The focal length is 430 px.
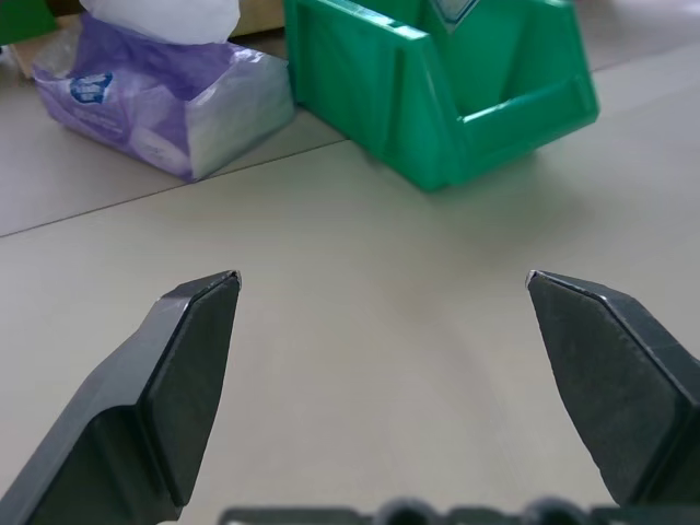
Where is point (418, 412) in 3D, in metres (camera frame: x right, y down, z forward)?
(0.024, 0.052, 0.150)

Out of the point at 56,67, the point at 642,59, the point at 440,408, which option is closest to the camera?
the point at 440,408

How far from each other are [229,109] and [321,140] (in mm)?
63

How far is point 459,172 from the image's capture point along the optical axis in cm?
20.6

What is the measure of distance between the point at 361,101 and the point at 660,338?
0.205 meters

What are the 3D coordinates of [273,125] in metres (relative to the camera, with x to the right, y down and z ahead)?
(-0.048, -0.088, 0.270)

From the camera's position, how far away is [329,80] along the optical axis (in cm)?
25.7

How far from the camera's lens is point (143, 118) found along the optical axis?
21.7 centimetres

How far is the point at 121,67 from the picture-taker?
0.234m

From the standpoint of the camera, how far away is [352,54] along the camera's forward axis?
0.228m

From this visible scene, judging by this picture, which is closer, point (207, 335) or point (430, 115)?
point (207, 335)

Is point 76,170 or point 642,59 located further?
point 642,59

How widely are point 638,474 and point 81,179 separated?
26.1 centimetres

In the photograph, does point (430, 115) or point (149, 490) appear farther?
point (430, 115)

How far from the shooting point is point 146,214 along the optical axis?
0.213m

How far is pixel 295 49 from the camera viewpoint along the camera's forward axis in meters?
0.262

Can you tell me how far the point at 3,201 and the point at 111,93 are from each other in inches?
3.03

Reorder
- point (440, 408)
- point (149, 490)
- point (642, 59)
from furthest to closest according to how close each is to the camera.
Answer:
1. point (642, 59)
2. point (440, 408)
3. point (149, 490)

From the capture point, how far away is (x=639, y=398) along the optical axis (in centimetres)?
6.7

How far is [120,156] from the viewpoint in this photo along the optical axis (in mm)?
247

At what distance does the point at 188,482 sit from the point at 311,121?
25.2cm

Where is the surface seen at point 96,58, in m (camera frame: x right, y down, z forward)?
(-0.147, -0.120, 0.247)
